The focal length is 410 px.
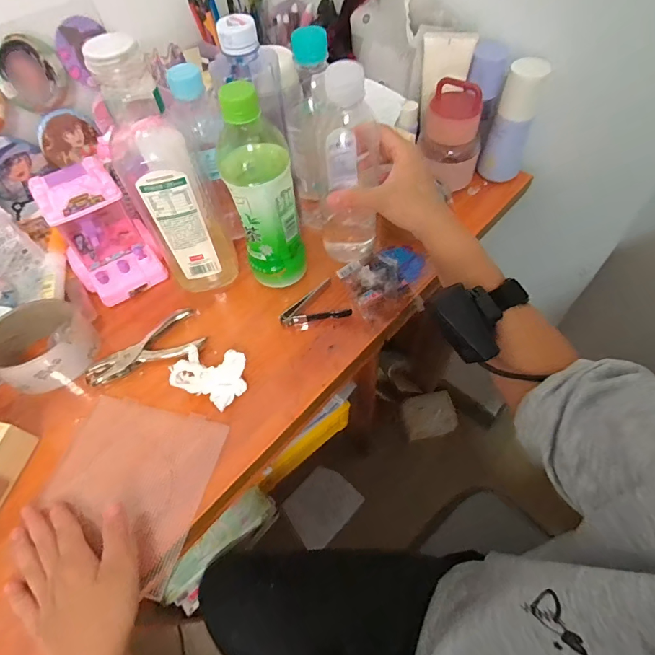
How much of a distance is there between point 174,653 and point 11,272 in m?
0.843

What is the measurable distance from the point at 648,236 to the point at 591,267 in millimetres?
76

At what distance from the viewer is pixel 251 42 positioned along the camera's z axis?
1.137 feet

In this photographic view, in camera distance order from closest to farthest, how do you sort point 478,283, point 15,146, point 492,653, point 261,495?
point 492,653, point 478,283, point 15,146, point 261,495

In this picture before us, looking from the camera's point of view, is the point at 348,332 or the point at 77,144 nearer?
the point at 348,332

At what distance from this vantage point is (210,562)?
0.644 meters

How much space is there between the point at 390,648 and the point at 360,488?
1.790 feet

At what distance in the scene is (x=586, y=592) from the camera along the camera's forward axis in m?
0.224

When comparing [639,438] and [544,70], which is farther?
[544,70]

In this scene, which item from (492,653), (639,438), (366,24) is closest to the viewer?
(639,438)

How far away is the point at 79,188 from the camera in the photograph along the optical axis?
1.316 feet

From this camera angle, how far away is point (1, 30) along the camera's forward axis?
42.9 cm

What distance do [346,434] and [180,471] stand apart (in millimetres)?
711

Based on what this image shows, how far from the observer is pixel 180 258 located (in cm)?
43.3

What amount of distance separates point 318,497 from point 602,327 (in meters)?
0.726

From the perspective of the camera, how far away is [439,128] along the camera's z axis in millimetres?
474

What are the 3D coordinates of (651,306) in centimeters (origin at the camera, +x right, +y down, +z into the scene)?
(48.1, -3.0, 60.3)

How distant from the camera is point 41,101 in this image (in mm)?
471

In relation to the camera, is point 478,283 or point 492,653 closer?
point 492,653

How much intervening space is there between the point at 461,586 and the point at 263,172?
47.5 cm

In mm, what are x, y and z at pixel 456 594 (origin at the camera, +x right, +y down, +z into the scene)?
(136, 283, 428)

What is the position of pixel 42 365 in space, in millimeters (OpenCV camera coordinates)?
(-276, 37, 393)

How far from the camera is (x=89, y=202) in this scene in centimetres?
40.9
